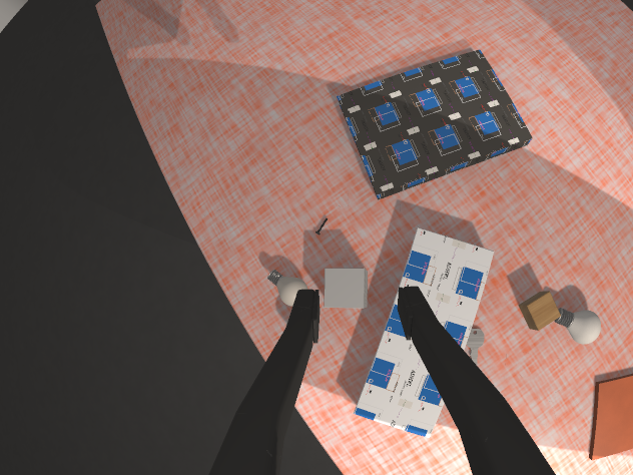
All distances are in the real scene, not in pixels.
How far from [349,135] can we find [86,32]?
2.629 metres

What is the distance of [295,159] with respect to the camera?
0.430 m

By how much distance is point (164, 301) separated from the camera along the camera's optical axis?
4.638ft

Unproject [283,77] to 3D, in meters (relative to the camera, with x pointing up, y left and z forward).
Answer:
(0.213, 0.044, 0.456)

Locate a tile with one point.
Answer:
(624,413)

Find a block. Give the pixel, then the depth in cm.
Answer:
(539,310), 31.2 cm

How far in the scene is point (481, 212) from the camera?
0.371m

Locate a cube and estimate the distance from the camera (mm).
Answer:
(346, 288), 352 mm

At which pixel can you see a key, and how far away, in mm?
(475, 343), 346 mm

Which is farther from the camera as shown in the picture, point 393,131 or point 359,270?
point 393,131

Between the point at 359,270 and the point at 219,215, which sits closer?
the point at 359,270

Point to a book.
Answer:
(432, 122)

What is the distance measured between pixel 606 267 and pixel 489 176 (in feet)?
0.585

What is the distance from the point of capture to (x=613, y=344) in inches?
12.10

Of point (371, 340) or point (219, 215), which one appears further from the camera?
point (219, 215)

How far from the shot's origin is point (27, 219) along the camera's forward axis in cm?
174.5

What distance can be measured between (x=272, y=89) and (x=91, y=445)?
6.239ft

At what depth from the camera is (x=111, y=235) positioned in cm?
154.0

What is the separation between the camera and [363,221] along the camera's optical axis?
0.399 metres

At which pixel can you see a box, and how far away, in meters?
(397, 360), 0.337 meters

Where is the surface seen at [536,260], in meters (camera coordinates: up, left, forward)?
(-0.025, -0.239, 0.348)

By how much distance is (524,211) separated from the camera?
359 mm

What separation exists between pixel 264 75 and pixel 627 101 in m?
0.506
